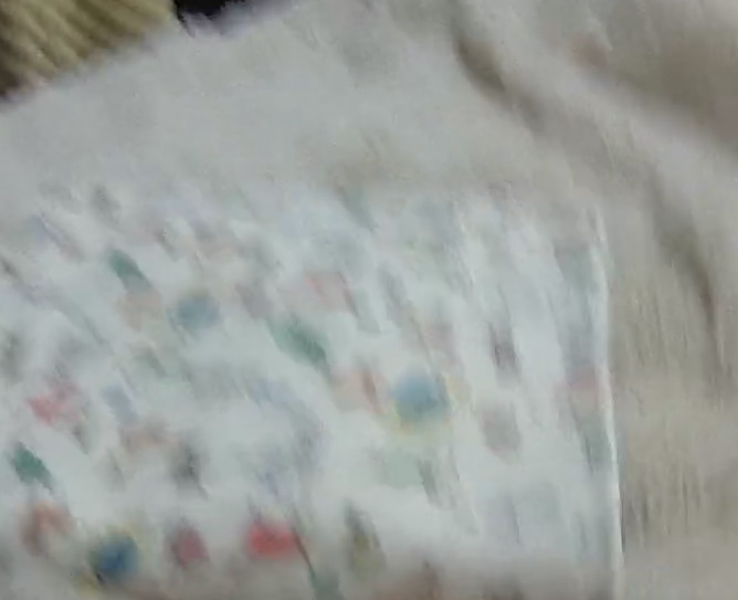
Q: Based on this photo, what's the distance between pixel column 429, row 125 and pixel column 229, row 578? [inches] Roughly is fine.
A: 12
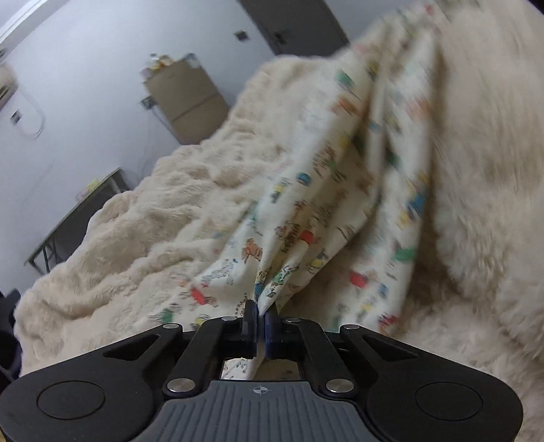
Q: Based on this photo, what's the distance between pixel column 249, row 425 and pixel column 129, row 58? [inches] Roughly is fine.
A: 94
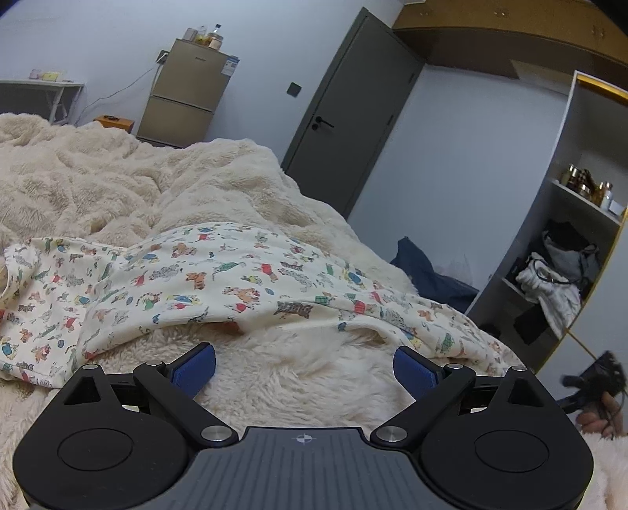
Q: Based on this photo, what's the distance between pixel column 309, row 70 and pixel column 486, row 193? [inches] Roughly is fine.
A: 61
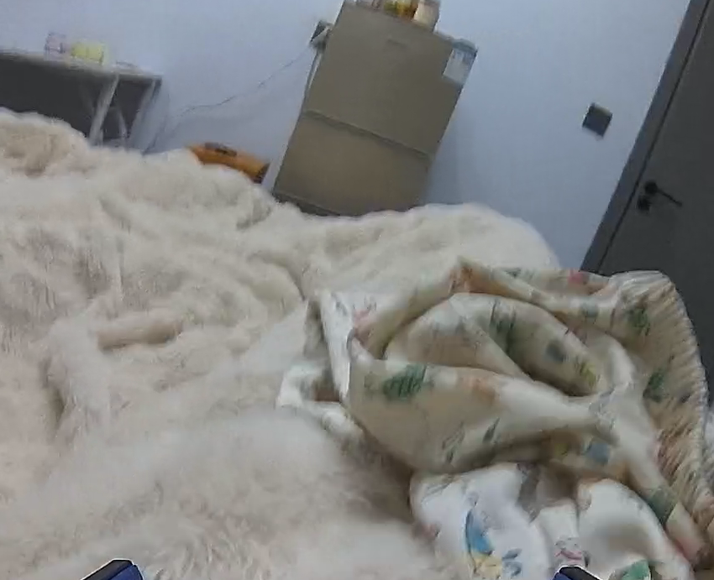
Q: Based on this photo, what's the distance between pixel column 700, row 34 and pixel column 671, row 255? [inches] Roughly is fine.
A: 35
